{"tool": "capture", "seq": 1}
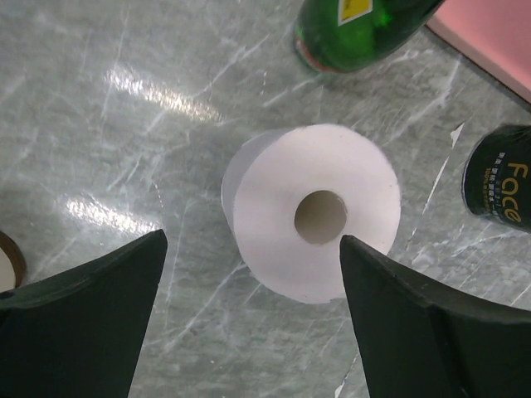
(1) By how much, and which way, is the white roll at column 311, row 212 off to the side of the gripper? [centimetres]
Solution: 3.5 cm to the right.
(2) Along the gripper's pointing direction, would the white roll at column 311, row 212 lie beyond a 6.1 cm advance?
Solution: No.
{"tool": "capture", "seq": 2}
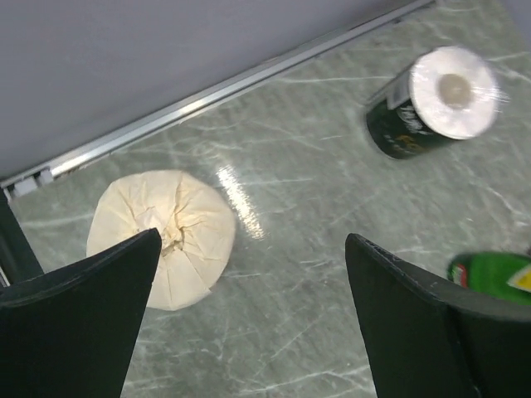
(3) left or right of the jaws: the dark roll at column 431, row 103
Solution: Right.
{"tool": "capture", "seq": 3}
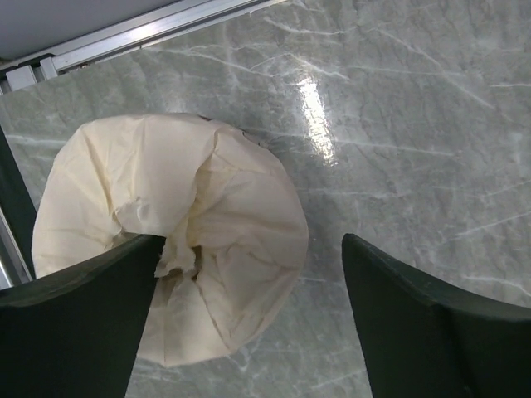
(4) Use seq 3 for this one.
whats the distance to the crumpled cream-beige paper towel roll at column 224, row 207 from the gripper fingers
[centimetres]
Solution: 3.0 cm.
